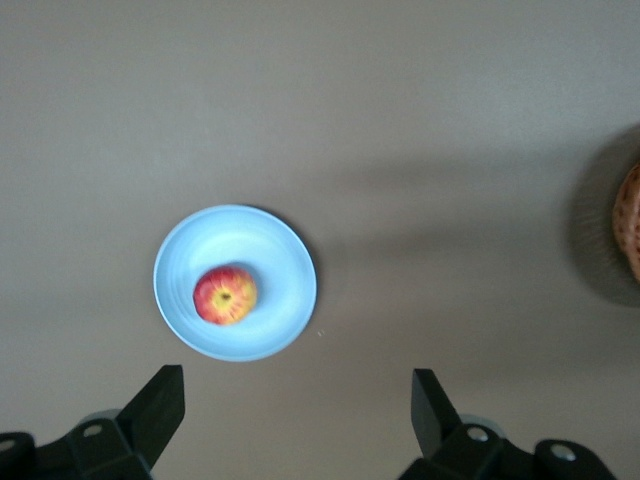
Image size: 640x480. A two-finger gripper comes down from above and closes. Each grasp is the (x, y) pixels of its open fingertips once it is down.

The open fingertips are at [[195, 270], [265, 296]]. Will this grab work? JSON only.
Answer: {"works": true}

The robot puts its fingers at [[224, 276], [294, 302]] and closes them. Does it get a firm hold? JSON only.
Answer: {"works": false, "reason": "finger_hits_object"}

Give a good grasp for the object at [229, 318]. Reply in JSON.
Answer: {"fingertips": [[195, 269], [259, 310]]}

